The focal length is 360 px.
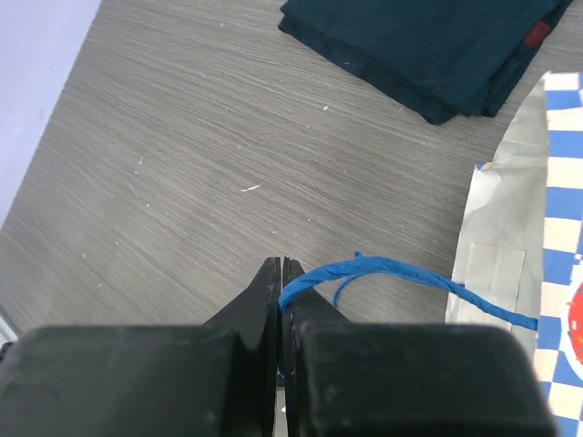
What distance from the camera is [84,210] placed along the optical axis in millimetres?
535

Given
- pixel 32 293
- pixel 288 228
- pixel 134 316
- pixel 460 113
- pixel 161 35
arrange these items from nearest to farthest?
pixel 460 113
pixel 288 228
pixel 134 316
pixel 161 35
pixel 32 293

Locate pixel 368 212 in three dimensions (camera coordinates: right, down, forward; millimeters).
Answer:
(82, -10, 357)

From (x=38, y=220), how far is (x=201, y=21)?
1.343 feet

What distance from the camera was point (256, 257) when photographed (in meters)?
0.403

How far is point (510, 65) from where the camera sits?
29.8 centimetres

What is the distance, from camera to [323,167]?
0.383 metres

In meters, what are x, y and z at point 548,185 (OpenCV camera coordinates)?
(0.107, -0.015, 0.145)

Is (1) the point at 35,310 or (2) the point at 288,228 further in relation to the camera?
(1) the point at 35,310

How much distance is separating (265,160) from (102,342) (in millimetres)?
389

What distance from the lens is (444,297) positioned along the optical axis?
0.318m

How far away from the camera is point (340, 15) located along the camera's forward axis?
0.364m

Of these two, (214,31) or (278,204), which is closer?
(278,204)

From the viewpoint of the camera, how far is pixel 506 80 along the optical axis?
11.87 inches

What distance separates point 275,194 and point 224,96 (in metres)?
0.152

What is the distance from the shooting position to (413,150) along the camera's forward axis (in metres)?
0.346

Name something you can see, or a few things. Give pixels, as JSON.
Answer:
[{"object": "blue cord handle", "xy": [383, 268]}]

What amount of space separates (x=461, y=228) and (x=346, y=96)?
179 mm
